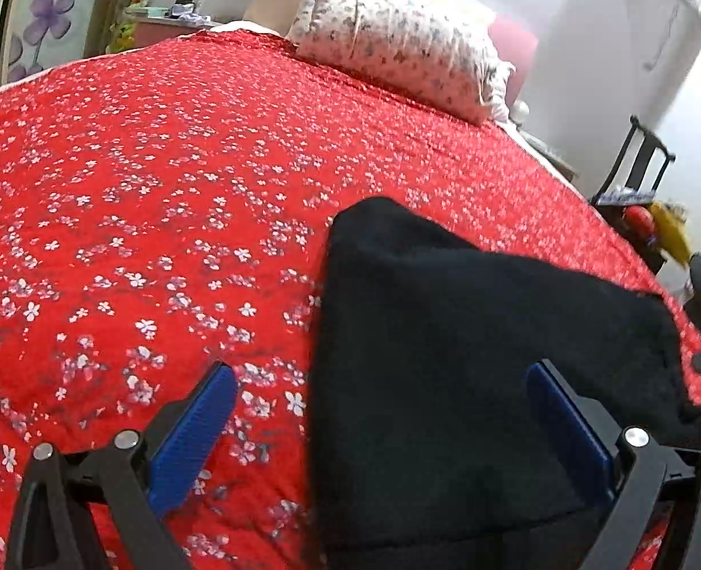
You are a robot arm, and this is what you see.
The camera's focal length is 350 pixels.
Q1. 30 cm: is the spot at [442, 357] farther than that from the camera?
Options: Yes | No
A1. No

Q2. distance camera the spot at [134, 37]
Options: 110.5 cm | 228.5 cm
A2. 110.5 cm

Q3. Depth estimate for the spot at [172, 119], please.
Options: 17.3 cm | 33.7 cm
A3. 33.7 cm

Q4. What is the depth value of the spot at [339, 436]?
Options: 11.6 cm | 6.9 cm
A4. 11.6 cm

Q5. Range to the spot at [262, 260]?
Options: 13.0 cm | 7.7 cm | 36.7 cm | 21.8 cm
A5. 21.8 cm

